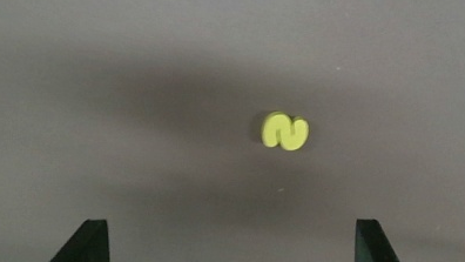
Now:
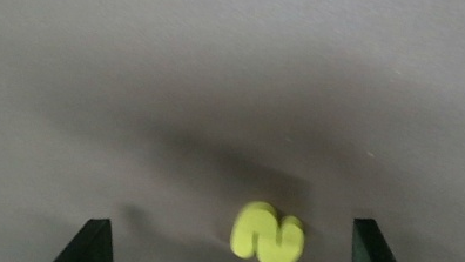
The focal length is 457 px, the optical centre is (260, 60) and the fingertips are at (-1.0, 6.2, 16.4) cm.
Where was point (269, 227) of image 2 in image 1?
[286, 124]
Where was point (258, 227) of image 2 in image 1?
[279, 126]
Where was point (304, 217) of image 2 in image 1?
[307, 117]
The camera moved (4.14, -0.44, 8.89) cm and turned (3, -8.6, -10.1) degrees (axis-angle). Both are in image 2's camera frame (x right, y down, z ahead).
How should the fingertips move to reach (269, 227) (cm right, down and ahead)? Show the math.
Same point in image 1: (286, 124)
Lens distortion: small
Without the rotation = (286, 124) rotated by (-3, 8.6, 10.1) degrees = (342, 160)
Shift in x = 342 − 269 = 73 px
Pixels from centre = 342 − 260 = 82 px
Depth = (focal length × move right − pixels from centre × move ahead) / shift = (457 × 4.14 − 82 × 8.89) / 73 = (1891.98 − 728.98) / 73 = 1163 / 73 = 15.9 cm
Right of the camera = (x − centre x) × depth / focal length = (269 − 260) × 15.9 / 457 = 0.3 cm
Down from the camera = (y − centre y) × depth / focal length = (227 − 60) × 15.9 / 457 = 5.8 cm
Offset = (right, down, depth) − fingertips = (0.3, 5.8, 15.9) − (-1.0, 6.2, 16.4) = (1.3, -0.4, -0.5) cm
Between the fingers? yes
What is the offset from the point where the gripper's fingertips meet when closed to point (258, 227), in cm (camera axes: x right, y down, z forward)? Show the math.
Same point in image 1: (279, 126)
Lens distortion: small
Without the rotation = (279, 126) rotated by (-3, 8.6, 10.1) degrees = (334, 160)
Shift in x = 334 − 258 = 76 px
Pixels from centre = 334 − 260 = 74 px
Depth = (focal length × move right − pixels from centre × move ahead) / shift = (457 × 4.14 − 74 × 8.89) / 76 = (1891.98 − 657.86) / 76 = 1234.12 / 76 = 16.2 cm
Right of the camera = (x − centre x) × depth / focal length = (258 − 260) × 16.2 / 457 = -0.1 cm
Down from the camera = (y − centre y) × depth / focal length = (227 − 60) × 16.2 / 457 = 5.9 cm
Offset = (right, down, depth) − fingertips = (-0.1, 5.9, 16.2) − (-1.0, 6.2, 16.4) = (0.9, -0.3, -0.2) cm
Between the fingers? yes
